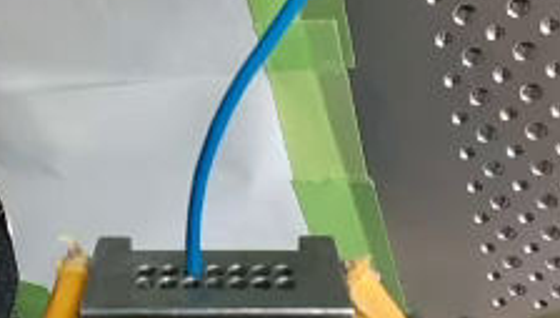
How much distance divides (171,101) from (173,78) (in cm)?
1.6

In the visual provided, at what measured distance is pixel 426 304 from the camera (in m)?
0.433

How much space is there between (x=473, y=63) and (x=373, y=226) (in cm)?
11.2

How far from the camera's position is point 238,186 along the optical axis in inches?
16.47

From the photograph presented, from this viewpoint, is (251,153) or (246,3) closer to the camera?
(246,3)

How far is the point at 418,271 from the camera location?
418mm

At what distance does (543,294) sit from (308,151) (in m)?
0.141

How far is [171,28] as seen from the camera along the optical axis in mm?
368

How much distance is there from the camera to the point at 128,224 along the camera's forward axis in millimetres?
483

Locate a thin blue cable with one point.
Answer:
(236, 98)

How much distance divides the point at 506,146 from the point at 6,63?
283 millimetres

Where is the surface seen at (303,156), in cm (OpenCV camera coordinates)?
(1.2, -0.1, 38.9)

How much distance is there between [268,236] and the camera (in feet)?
1.438

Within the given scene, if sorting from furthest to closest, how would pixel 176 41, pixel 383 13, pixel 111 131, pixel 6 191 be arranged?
pixel 6 191, pixel 111 131, pixel 176 41, pixel 383 13

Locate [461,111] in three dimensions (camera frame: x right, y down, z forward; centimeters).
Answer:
(8.0, -2.1, 34.6)

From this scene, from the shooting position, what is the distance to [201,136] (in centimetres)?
40.7

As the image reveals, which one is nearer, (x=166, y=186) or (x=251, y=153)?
(x=251, y=153)

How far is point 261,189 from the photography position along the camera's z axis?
41.4 centimetres
